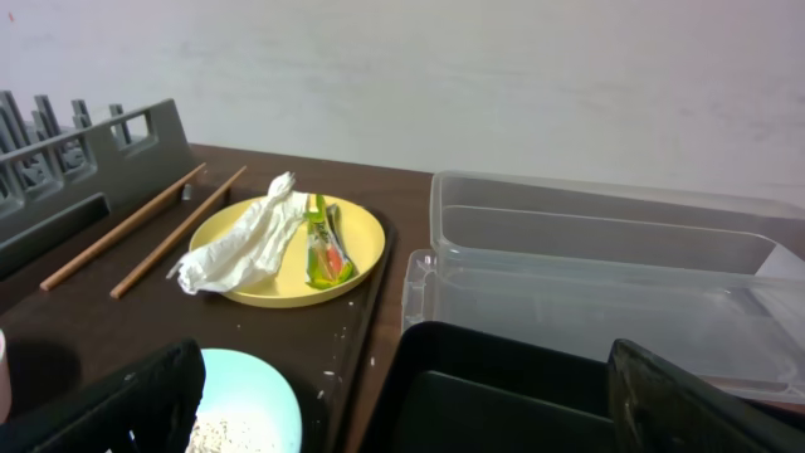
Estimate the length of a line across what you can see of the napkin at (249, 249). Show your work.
Real span ≈ 5.6 cm
Opposite edges: (231, 228), (270, 274)
Span in pixels = √((270 - 231)² + (274 - 228)²) = 60 px
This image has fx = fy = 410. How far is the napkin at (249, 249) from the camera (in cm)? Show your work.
Depth = focal length · real span / span in pixels = 410 · 5.6 / 60 = 38.3 cm
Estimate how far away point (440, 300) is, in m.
0.29
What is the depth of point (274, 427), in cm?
22.4
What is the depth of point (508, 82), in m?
0.54
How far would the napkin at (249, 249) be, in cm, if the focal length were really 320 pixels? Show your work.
Depth = focal length · real span / span in pixels = 320 · 5.6 / 60 = 29.9 cm
